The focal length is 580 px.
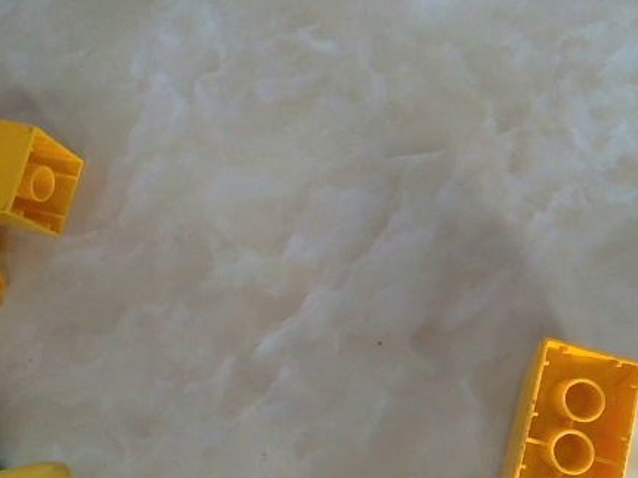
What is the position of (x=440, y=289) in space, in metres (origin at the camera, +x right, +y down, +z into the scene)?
(0.044, 0.018, 0.207)

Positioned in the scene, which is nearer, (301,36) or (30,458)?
(30,458)

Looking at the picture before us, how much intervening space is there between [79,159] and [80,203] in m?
0.017

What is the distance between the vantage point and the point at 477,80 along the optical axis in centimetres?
22.6

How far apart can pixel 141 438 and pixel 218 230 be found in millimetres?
80

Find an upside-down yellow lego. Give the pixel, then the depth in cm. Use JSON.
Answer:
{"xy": [573, 456], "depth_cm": 17.0}

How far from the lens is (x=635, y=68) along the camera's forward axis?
0.719ft

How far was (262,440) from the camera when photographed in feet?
0.660

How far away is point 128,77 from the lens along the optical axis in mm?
244

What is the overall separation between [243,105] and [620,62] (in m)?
0.148

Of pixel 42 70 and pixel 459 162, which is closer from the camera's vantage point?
pixel 459 162

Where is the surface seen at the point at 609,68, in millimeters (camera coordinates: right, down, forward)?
(112, -66, 220)

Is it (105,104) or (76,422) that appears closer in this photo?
(76,422)

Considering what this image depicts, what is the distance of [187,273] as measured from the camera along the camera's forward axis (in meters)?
0.220

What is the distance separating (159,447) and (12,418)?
56mm

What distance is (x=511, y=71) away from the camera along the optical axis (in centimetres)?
22.5

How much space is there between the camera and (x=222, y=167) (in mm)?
229

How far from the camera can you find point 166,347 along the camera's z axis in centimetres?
21.4
